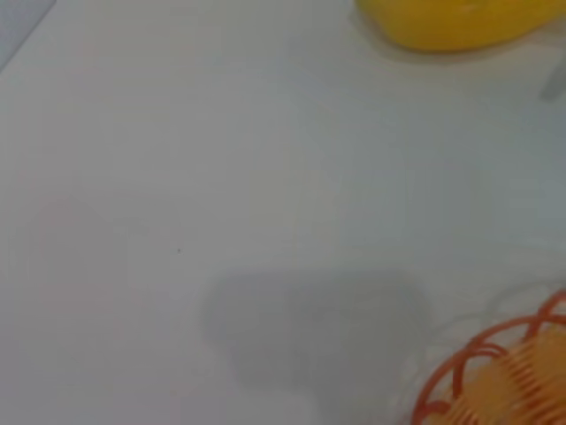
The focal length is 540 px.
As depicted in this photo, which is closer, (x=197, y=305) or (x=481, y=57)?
(x=197, y=305)

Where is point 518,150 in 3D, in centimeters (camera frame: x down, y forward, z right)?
(-3.6, 30.0, 13.3)

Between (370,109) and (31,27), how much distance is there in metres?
0.28

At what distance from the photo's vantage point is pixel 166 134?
0.35 metres

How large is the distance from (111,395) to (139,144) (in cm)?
16.0

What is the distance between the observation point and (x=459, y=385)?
0.23 meters

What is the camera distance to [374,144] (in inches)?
12.52

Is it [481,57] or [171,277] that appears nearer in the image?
[171,277]

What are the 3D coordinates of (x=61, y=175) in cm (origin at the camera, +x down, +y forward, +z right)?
(-2.5, 34.5, -13.7)

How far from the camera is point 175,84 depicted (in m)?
0.38

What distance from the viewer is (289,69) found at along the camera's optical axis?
0.37m

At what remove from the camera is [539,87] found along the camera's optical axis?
1.058 feet

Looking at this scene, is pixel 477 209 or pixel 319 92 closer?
pixel 477 209

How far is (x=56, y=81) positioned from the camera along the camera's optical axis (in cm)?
39.8

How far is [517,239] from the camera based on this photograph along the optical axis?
270 mm

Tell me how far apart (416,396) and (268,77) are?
0.737ft

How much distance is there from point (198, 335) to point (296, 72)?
0.19 metres

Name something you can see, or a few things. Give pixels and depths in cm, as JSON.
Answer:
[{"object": "banana", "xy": [455, 21], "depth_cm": 33.3}]
